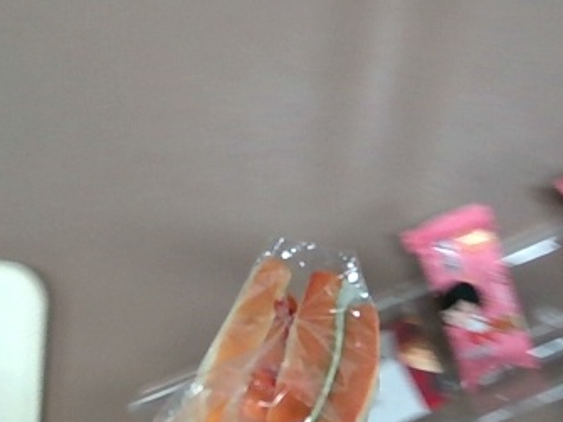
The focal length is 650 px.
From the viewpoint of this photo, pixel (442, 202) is 50.0 cm away.
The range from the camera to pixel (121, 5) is 52.5 cm.
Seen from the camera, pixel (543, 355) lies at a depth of 49.1 cm.
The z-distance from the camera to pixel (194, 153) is 52.2 cm.
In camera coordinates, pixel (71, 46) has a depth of 53.1 cm.
